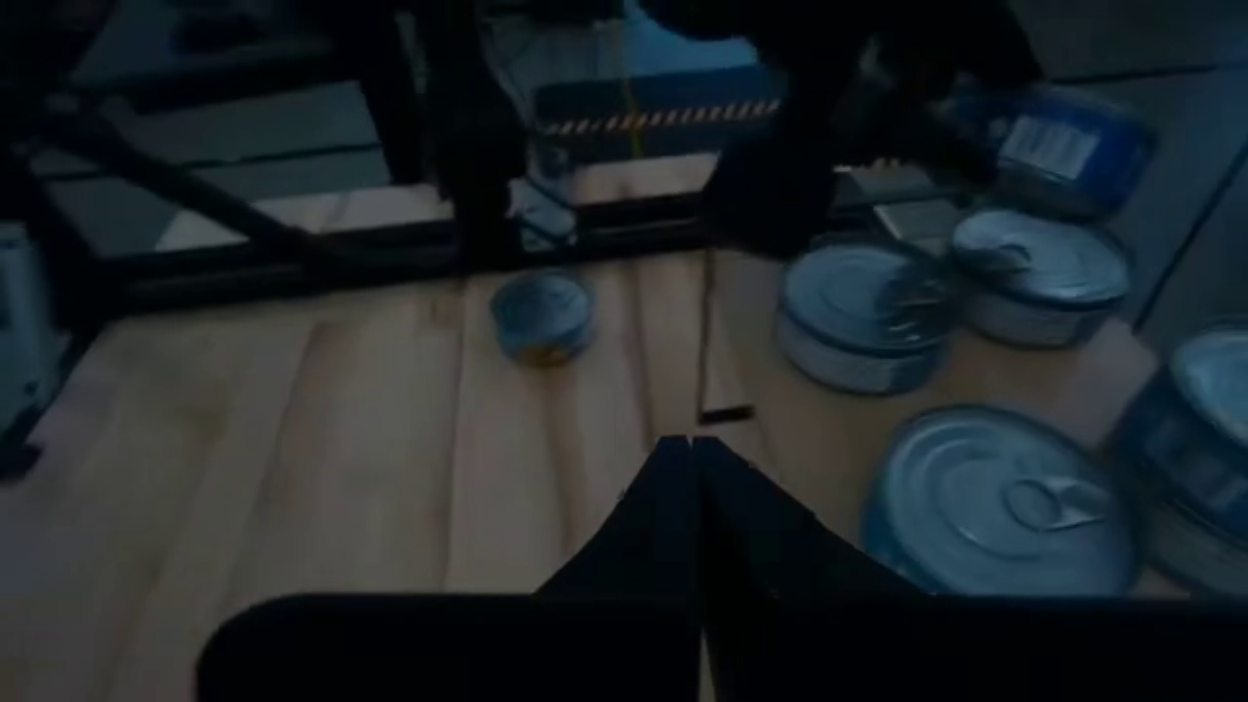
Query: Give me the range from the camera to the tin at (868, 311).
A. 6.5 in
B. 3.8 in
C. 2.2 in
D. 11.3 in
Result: D
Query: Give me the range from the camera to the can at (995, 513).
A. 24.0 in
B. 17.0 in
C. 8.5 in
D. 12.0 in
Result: C
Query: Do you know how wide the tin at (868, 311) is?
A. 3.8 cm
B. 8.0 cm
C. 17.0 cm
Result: B
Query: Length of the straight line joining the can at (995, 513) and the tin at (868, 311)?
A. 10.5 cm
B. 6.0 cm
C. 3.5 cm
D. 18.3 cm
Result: A
